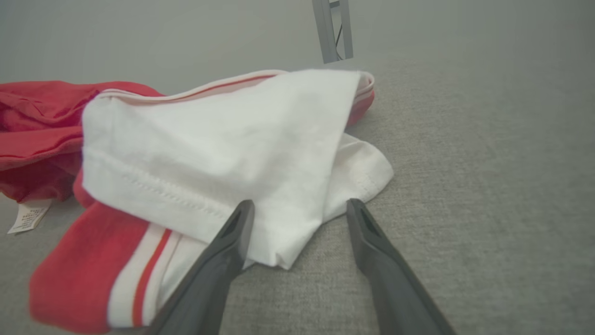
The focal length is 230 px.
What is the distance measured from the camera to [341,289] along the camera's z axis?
8.4 centimetres

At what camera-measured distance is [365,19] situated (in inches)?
18.40

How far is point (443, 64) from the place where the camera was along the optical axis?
192mm

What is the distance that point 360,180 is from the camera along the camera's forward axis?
3.93 inches

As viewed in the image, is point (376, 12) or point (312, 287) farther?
point (376, 12)

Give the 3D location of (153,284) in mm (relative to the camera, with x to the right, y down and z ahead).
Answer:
(-54, 44, 85)

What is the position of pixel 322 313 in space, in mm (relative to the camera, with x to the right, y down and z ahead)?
(9, 52, 81)

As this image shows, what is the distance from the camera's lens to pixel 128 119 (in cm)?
10.2

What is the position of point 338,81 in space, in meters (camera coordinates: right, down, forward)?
(0.018, -0.036, 0.099)

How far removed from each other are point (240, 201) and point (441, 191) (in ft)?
0.287

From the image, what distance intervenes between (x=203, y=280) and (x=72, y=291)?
2.29 inches

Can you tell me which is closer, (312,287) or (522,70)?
(312,287)

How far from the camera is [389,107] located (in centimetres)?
15.9

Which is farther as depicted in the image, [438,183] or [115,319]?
[438,183]

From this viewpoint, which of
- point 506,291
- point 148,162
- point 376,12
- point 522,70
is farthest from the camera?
point 376,12

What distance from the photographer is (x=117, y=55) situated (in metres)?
0.540

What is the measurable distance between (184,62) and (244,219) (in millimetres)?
591

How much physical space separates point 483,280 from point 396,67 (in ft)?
0.608

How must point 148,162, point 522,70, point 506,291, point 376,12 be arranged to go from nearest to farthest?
point 506,291 → point 148,162 → point 522,70 → point 376,12

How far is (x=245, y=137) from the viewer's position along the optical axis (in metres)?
0.094

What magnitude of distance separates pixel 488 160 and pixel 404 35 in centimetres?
48.1

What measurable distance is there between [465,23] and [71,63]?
0.921 metres

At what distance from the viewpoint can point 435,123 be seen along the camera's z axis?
0.134 meters
